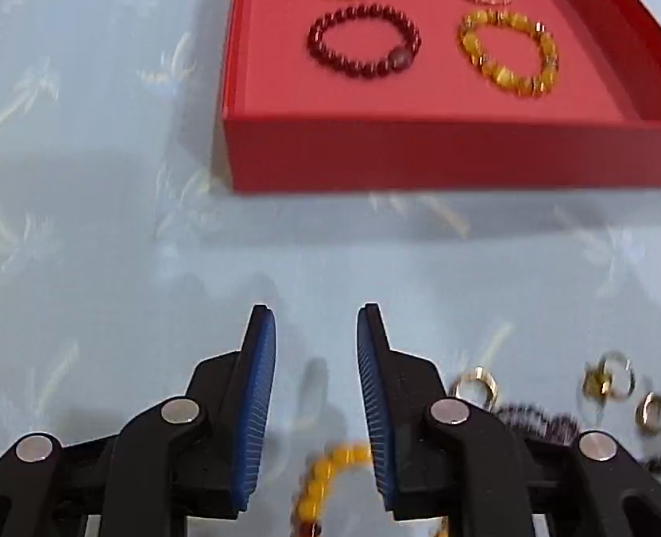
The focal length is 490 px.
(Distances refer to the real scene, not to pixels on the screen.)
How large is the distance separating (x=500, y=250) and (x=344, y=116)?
0.297 ft

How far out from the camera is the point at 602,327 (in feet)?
0.612

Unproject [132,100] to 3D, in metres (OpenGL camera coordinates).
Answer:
(-0.099, 0.081, -0.218)

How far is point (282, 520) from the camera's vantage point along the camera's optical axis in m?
0.149

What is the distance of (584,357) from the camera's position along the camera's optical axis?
18.1 centimetres

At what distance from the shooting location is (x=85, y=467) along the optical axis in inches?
2.87

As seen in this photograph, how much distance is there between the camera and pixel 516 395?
0.173 m

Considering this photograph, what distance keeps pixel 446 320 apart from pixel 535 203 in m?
0.074

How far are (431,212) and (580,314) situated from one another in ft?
0.261

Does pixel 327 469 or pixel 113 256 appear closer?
pixel 327 469

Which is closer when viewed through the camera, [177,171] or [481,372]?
[481,372]

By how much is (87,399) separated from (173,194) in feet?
0.303

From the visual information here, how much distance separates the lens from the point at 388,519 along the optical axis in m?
0.152

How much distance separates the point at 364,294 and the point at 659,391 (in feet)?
0.461

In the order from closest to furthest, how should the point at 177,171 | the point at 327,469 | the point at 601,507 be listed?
the point at 601,507
the point at 327,469
the point at 177,171

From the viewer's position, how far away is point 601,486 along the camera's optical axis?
62 millimetres

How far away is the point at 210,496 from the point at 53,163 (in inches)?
7.39

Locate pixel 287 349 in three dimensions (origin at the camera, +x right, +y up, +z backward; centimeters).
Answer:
(-1.5, -3.0, -17.5)

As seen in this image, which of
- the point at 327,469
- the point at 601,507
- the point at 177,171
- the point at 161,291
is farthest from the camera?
the point at 177,171

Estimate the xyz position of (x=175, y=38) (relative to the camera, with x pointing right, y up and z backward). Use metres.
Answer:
(-0.087, 0.126, -0.240)

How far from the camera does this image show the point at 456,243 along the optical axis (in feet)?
0.652

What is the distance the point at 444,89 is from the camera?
23.6 cm

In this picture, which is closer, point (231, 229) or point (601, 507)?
point (601, 507)
